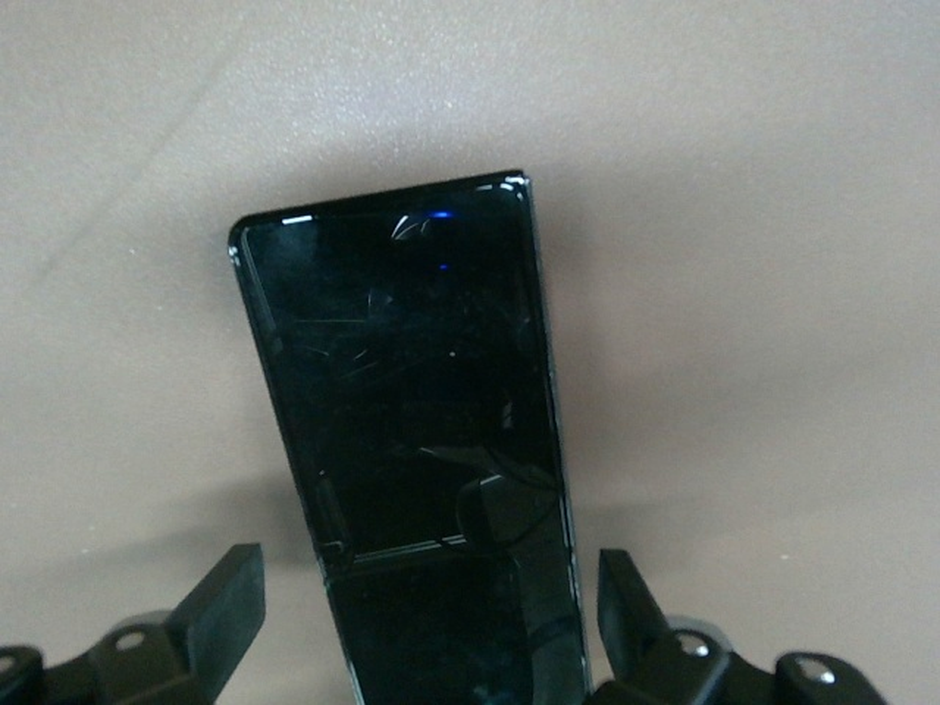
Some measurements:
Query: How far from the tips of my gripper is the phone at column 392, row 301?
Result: roughly 0.082 meters
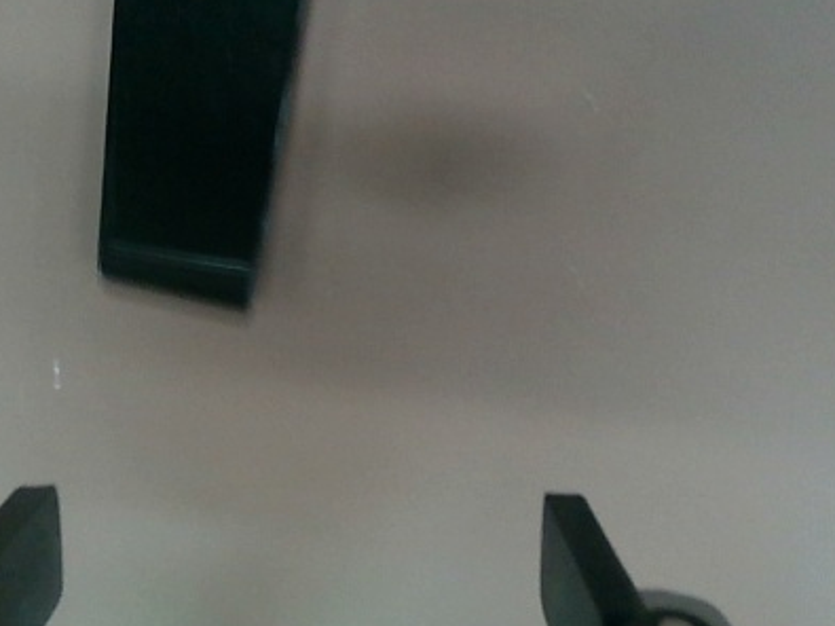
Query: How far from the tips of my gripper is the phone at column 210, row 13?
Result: roughly 0.197 meters
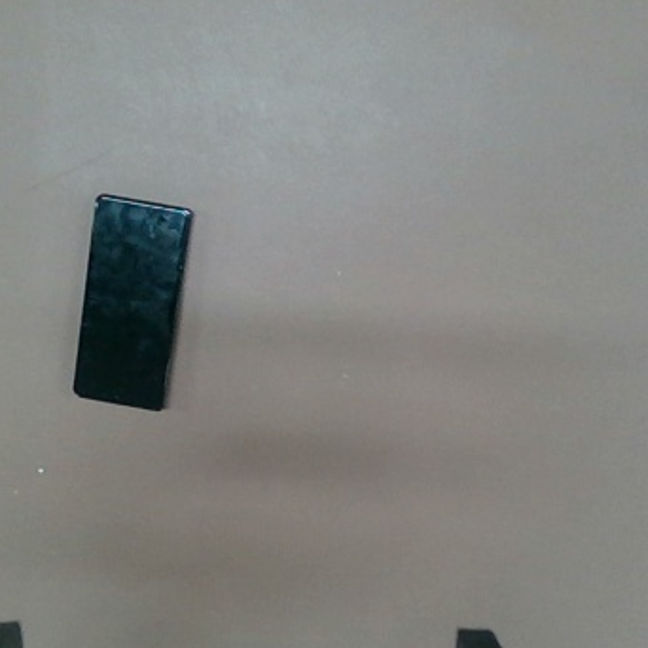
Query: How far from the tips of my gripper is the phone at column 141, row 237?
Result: roughly 0.432 meters
